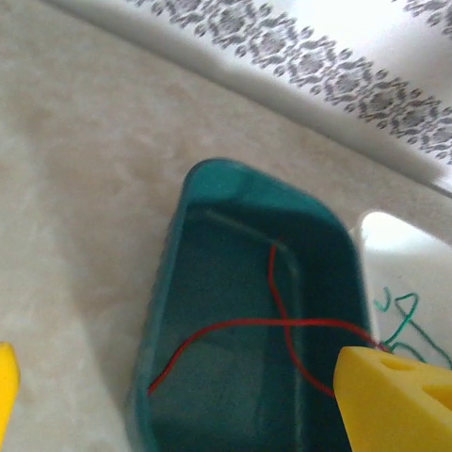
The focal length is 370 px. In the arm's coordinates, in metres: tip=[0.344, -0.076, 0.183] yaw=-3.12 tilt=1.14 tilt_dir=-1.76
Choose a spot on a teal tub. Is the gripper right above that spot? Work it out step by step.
Teal tub: at (234, 395)
Spot straight below the gripper: (55, 440)
Offset right in the picture ≈ 0.121 m
Offset up in the picture ≈ 0.036 m
Picture right, in the arm's axes = (cos(yaw), sin(yaw)) = (cos(-3.12), sin(-3.12)) = (-1.000, -0.022)
Picture up, in the arm's axes = (-sin(yaw), cos(yaw)) = (0.022, -1.000)
Move = offset right × picture right + offset up × picture up = 0.121 × (-1.000, -0.022) + 0.036 × (0.022, -1.000) = (-0.120, -0.039) m
Goal = tip + move = (0.344, -0.076) + (-0.120, -0.039) = (0.224, -0.115) m
Length of the move = √((-0.120)² + (-0.039)²) = 0.126 m
Lined up (within 0.02 m)? 0.126 ≥ 0.02, so no
